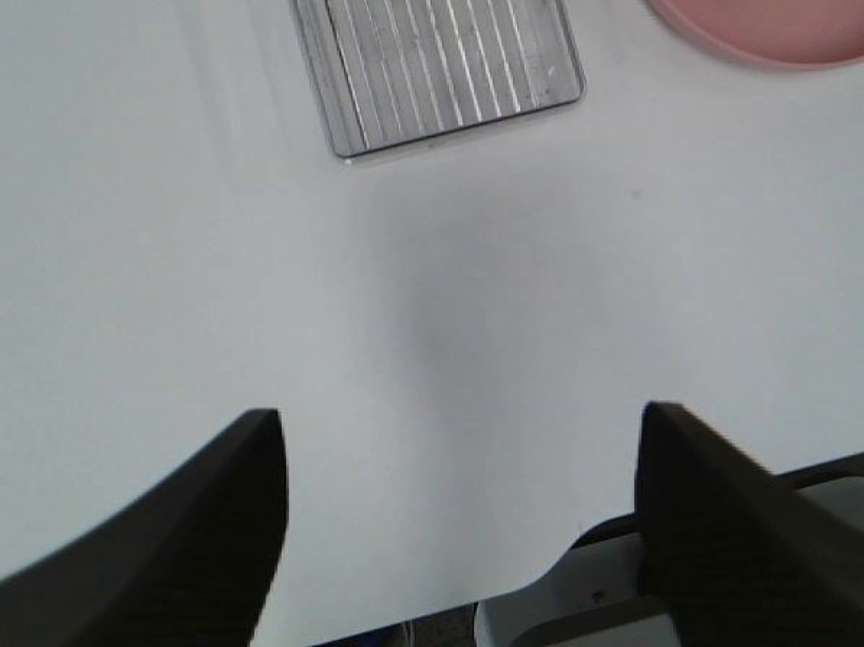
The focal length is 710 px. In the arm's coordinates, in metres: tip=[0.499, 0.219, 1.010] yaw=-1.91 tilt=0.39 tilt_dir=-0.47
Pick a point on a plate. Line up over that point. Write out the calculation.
Plate: at (788, 22)
Going straight down, the gripper lands at: (422, 335)
Error right in the image ≈ 0.206 m
Error up in the image ≈ 0.182 m
Image right, in the arm's axes = (cos(yaw), sin(yaw)) = (cos(-1.91), sin(-1.91)) = (-0.333, -0.943)
Image up, in the arm's axes = (-sin(yaw), cos(yaw)) = (0.943, -0.333)
Move = error right * image right + error up * image up = 0.206 * (-0.333, -0.943) + 0.182 * (0.943, -0.333) = (0.103, -0.255) m
New position = tip + move = (0.499, 0.219) + (0.103, -0.255) = (0.602, -0.036) m
Length of the move = sqrt(0.103^2 + (-0.255)^2) = 0.275 m
Lined up already (within 0.02 m)? 0.275 >= 0.02, so no
